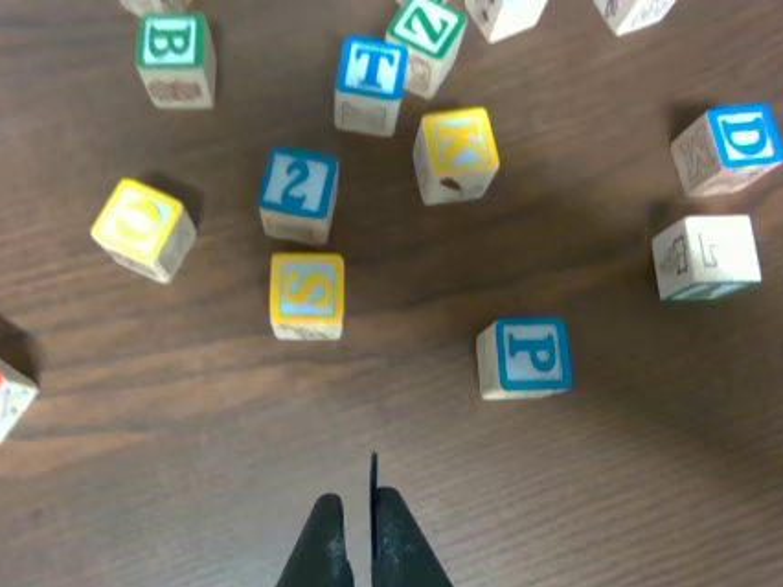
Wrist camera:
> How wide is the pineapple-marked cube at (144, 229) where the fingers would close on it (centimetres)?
4.0 centimetres
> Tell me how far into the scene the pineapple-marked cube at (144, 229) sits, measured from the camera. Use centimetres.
24.6 centimetres
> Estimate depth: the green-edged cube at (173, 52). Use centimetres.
26.6 centimetres
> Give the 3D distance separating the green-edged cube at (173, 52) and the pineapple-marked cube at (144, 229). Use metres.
0.085 metres
